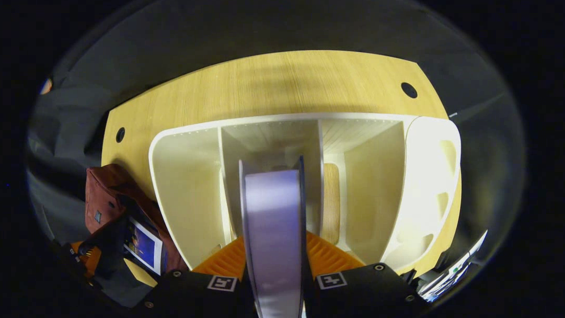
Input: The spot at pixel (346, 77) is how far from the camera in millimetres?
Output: 332
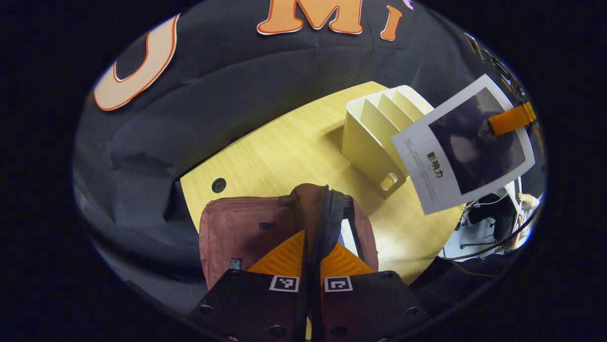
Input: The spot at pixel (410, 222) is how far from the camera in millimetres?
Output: 359
